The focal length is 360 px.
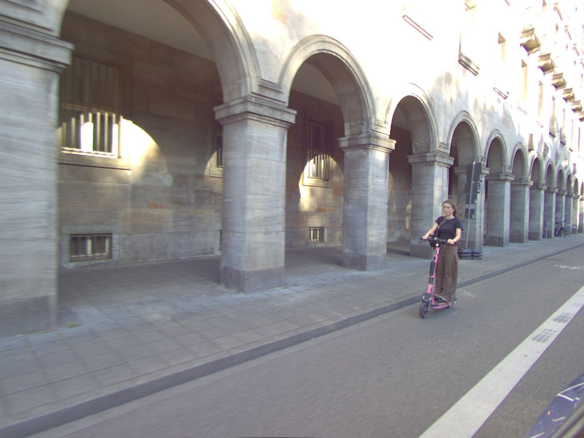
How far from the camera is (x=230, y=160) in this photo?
6196mm

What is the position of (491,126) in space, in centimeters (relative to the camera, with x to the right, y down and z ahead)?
(776, -349, 1440)

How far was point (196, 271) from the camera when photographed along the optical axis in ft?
24.0

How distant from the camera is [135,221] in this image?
799 cm

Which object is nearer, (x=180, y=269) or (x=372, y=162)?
(x=180, y=269)

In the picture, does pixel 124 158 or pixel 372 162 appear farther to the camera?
pixel 372 162

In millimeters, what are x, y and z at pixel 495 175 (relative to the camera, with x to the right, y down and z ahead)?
(9086, -1870, 16571)

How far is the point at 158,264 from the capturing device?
26.0ft

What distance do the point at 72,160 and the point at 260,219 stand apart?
4.07m

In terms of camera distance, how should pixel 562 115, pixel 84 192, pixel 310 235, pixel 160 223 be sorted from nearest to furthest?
pixel 84 192 → pixel 160 223 → pixel 310 235 → pixel 562 115

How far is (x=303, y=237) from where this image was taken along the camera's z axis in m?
12.0

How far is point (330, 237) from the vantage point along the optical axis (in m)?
13.0

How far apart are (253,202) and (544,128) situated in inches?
843

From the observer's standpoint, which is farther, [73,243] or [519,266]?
[519,266]

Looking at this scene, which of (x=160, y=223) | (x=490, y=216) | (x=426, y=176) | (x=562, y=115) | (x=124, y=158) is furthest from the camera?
(x=562, y=115)

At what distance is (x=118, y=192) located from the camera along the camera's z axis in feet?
25.3

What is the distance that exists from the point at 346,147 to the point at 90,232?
607cm

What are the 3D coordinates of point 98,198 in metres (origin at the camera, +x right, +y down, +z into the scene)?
(-4.05, -0.41, 7.42)

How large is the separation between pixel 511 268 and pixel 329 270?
6.01 meters

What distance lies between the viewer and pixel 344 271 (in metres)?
8.08

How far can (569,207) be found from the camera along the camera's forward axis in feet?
97.1

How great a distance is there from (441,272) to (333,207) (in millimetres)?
7211

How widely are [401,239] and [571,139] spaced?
64.9ft
